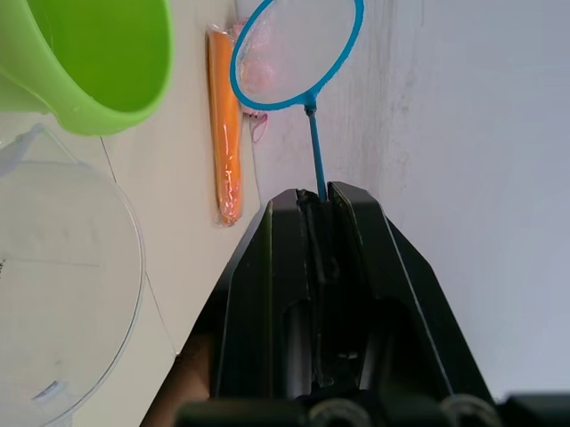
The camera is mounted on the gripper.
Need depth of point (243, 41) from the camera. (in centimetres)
Maybe 16.4 centimetres.
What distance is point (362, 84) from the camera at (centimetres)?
The camera is 66.7 centimetres from point (362, 84).
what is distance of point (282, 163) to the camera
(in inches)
30.1 inches from the camera.
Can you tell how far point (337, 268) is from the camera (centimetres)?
6.6 centimetres from the camera.
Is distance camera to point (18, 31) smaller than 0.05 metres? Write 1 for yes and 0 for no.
0
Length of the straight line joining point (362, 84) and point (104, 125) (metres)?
Just about 0.588 metres.
